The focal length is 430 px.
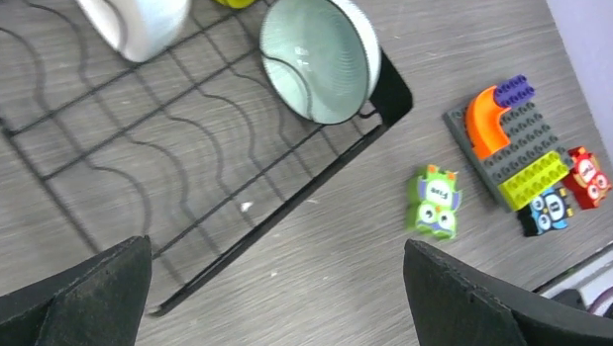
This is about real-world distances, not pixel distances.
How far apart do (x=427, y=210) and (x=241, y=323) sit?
211 mm

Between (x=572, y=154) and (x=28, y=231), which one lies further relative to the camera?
(x=572, y=154)

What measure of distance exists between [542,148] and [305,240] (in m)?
0.31

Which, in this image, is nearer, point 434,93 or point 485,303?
point 485,303

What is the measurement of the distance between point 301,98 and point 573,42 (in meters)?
0.45

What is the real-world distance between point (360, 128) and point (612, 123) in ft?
1.33

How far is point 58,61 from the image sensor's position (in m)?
0.33

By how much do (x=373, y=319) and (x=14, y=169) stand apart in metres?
0.32

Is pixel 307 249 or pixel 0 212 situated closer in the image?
pixel 0 212

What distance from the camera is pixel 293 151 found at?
0.40 m

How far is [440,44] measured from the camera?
51.8cm

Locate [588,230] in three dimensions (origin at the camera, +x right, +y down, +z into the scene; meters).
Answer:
(0.356, 0.074, 0.553)

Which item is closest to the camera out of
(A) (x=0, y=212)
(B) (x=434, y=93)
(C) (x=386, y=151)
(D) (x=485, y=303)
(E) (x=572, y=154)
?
(D) (x=485, y=303)

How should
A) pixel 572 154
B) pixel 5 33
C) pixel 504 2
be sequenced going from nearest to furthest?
pixel 5 33, pixel 572 154, pixel 504 2

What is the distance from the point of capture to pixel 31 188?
0.30 metres

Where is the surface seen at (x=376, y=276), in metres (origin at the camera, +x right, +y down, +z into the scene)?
(0.067, 0.099, 0.407)

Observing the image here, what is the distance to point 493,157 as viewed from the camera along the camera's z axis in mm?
480

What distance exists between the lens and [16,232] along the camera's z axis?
291 millimetres

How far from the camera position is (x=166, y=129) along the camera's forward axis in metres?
0.35

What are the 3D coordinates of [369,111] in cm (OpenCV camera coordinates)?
(6.4, -6.3, 44.9)

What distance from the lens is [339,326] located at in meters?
0.38

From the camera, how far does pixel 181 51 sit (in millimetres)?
372

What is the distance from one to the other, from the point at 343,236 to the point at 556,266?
287mm
